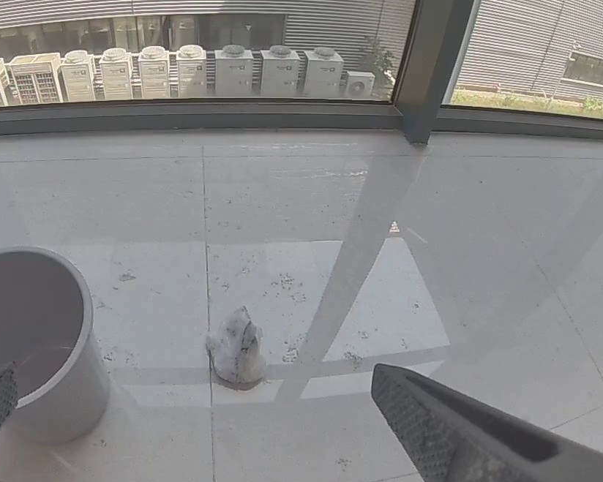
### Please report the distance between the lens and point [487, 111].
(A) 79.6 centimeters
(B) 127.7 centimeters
(B)

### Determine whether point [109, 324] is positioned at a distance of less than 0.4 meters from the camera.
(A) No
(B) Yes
(A)

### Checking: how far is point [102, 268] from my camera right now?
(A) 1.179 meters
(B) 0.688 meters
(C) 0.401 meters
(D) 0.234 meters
(B)

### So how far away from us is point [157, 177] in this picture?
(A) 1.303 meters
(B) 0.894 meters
(B)

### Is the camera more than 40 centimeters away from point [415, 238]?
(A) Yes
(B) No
(A)

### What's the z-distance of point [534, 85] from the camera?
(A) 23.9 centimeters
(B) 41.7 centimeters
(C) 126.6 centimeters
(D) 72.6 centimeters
(C)

